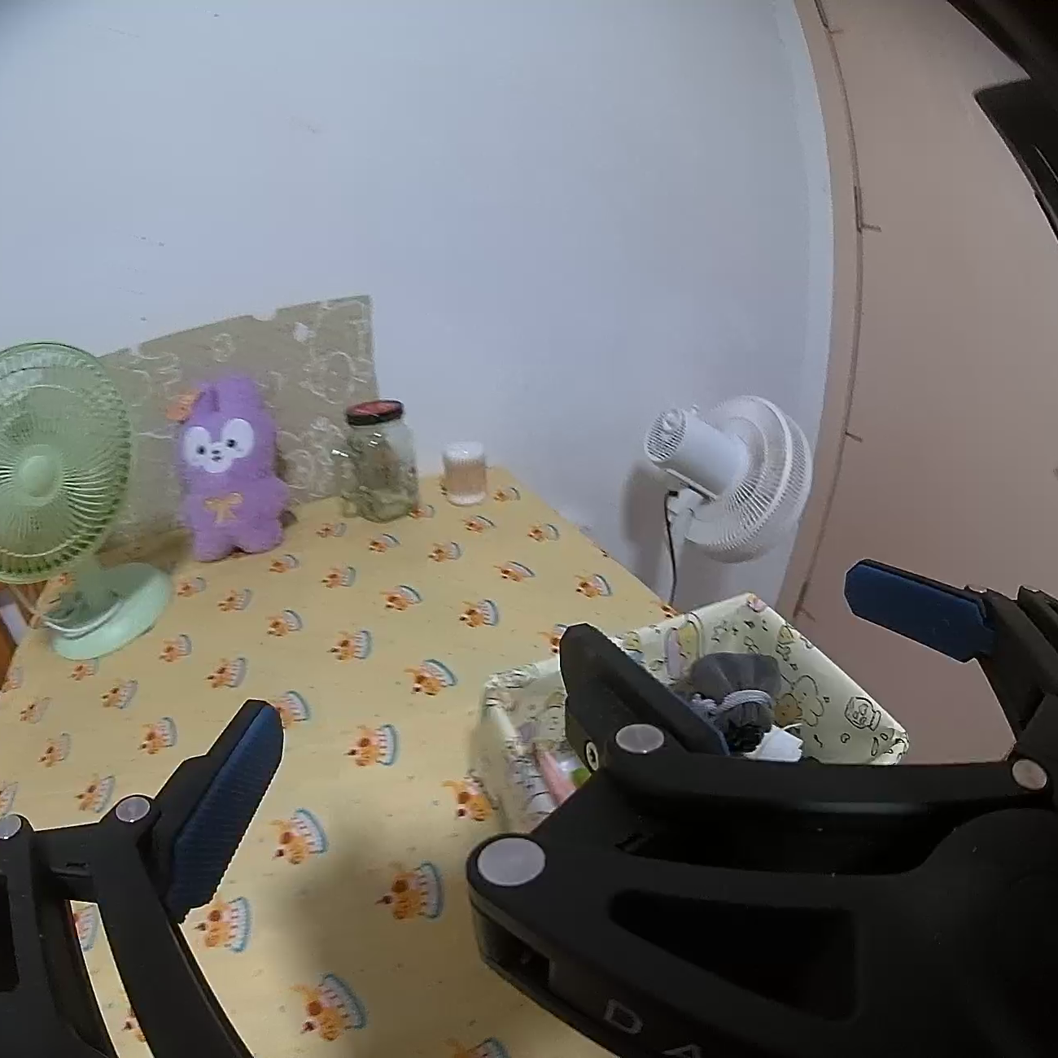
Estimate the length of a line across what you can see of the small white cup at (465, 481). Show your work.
True span ≈ 8.2 cm
Endpoints: (465, 442), (465, 504)
Apparent span = 504 − 442 = 62 px
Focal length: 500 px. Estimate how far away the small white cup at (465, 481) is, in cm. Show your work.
Distance = focal length × true span / apparent span = 500 × 8.2 / 62 = 66.1 cm
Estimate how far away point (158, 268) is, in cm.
45.6
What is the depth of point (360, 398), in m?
0.65
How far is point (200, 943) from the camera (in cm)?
19.9
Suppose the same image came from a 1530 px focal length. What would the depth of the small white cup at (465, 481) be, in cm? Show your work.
Distance = focal length × true span / apparent span = 1530 × 8.2 / 62 = 202.4 cm
